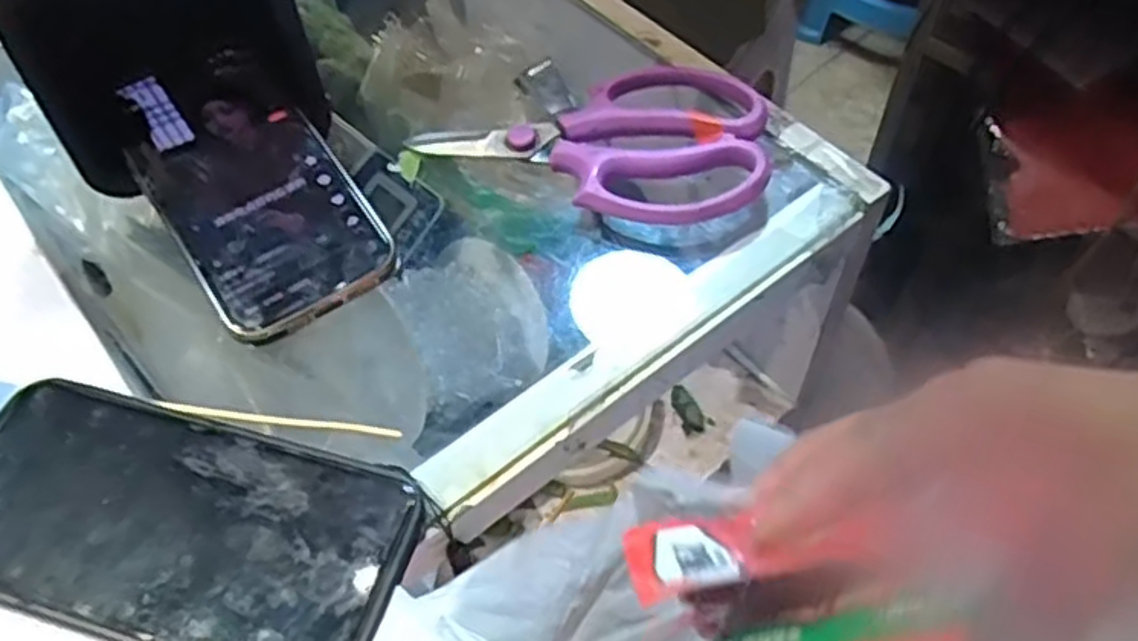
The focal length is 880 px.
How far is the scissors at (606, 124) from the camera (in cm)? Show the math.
Edges: (405, 144), (760, 147)
Real size parallel to the image plane ≈ 15.8 cm
Size in pixels = √((760 - 405)² + (147 - 144)²) = 355 px
Depth = focal length × real size / size in pixels = 880 × 15.8 / 355 = 39.2 cm
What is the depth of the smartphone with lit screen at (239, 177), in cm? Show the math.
Edges: (149, 73), (303, 327)
Real size parallel to the image plane ≈ 12.6 cm
Size in pixels = √((303 - 149)² + (327 - 73)²) = 297 px
Depth = focal length × real size / size in pixels = 880 × 12.6 / 297 = 37.3 cm
